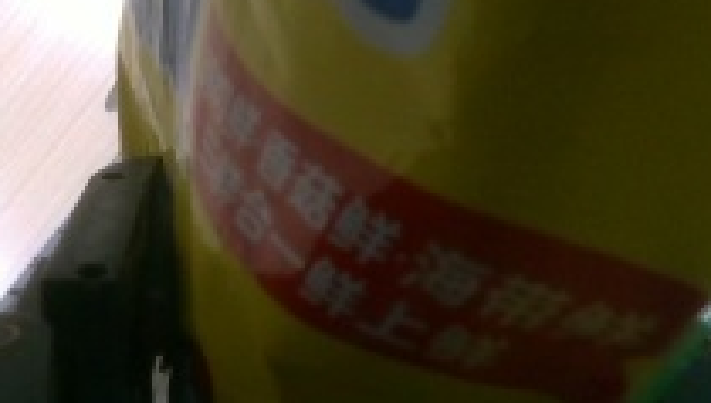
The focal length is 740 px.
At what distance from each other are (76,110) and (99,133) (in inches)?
1.85

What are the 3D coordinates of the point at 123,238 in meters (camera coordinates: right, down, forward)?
(-0.026, 0.004, 0.081)

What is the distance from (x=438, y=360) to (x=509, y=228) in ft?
0.04

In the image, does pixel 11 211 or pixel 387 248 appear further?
pixel 11 211

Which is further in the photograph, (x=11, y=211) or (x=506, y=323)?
(x=11, y=211)

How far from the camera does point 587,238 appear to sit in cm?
5.1

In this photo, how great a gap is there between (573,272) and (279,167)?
0.87 inches

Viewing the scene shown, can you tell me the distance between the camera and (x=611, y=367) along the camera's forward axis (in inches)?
2.25

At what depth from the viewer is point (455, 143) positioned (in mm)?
49

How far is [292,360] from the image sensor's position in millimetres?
61

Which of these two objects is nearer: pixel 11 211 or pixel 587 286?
pixel 587 286

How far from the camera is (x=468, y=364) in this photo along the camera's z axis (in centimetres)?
5.7

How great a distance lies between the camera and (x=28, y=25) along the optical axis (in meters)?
0.33

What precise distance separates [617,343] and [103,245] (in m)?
0.05

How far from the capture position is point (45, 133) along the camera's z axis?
396mm

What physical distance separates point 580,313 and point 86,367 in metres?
0.05

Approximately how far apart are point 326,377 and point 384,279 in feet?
0.04

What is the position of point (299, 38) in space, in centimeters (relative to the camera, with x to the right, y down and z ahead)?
(-0.4, -1.2, 5.5)

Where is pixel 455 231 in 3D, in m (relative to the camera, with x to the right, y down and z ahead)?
(0.006, 0.002, 0.052)

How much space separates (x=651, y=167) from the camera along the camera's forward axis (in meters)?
0.05

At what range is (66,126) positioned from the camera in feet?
1.36
